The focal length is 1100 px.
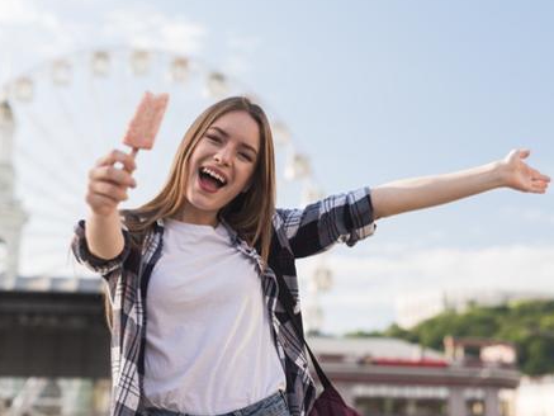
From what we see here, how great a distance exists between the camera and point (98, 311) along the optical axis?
95.9 ft

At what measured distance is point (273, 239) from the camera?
274 cm

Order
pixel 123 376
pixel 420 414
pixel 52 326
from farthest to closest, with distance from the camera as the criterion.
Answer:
pixel 420 414 → pixel 52 326 → pixel 123 376

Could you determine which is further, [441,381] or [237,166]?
[441,381]

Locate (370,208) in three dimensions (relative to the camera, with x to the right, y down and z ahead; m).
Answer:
(0.23, 0.00, 2.72)

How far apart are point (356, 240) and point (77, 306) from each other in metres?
26.7

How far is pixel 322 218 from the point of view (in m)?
2.73

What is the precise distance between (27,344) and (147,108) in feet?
103

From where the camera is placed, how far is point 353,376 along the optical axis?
55.4m

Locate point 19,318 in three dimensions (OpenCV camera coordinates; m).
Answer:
(-7.32, 3.15, 31.09)

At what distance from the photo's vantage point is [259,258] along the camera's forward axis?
2632 mm

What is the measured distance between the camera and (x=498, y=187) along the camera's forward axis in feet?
8.73

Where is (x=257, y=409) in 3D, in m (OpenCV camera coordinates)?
(-0.04, 0.46, 2.49)

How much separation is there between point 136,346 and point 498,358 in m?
68.1

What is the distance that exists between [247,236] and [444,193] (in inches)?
19.4

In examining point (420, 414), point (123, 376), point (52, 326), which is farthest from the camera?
point (420, 414)

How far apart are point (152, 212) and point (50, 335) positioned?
31.0m

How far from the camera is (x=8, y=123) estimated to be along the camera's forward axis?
36710 millimetres

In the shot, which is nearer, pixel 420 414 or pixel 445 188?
pixel 445 188

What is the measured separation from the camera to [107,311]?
268 centimetres

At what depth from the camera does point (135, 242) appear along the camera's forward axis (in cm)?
255

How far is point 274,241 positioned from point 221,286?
9.2 inches

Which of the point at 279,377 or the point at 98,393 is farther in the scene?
the point at 98,393
